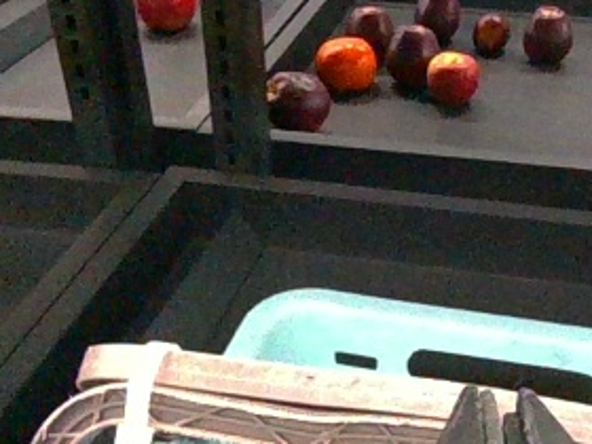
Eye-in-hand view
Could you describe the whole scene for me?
Several round fruits in dark purple, orange and red lie scattered on grey shelves at the back, behind dark metal posts. In front are a pale turquoise plastic item with slots and a worn, whitish basket-like rim. Dark gripper tips poke in at the bottom right.

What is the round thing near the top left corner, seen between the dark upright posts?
A red fruit, perhaps an apple

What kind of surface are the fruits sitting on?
They are resting on flat, grey shelving with dark edges.

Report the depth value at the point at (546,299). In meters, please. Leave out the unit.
0.779

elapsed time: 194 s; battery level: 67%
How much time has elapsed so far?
The elapsed time is 194 seconds.

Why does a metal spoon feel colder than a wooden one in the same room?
Metal conducts heat away from your hand faster than wood does, so it feels colder even at the same temperature.

